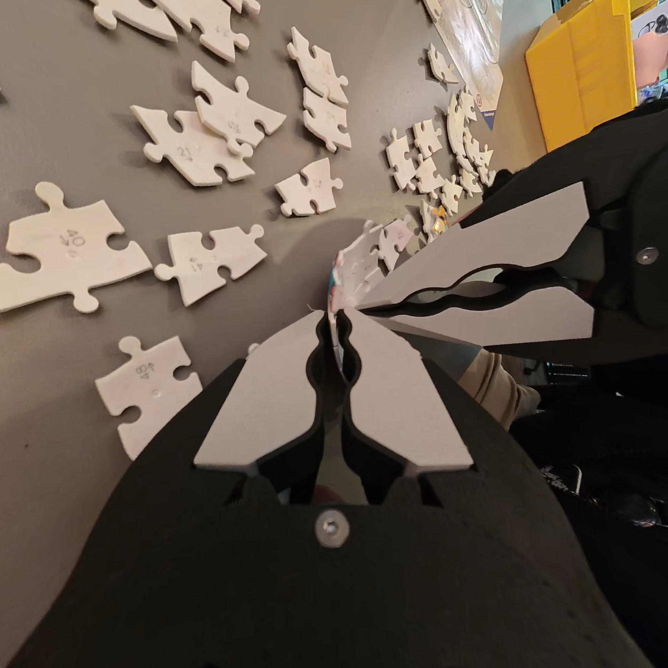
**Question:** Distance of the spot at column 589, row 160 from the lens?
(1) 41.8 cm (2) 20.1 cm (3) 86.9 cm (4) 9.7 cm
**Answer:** (4) 9.7 cm

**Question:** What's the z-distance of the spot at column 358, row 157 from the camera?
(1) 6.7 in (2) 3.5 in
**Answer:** (1) 6.7 in

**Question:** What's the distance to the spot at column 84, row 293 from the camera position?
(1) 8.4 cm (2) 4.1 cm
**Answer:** (1) 8.4 cm

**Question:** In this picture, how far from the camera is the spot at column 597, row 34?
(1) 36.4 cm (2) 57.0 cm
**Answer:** (1) 36.4 cm

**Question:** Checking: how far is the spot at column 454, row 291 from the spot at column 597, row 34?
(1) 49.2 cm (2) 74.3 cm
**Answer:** (1) 49.2 cm

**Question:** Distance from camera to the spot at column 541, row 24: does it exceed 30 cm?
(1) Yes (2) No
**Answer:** (1) Yes

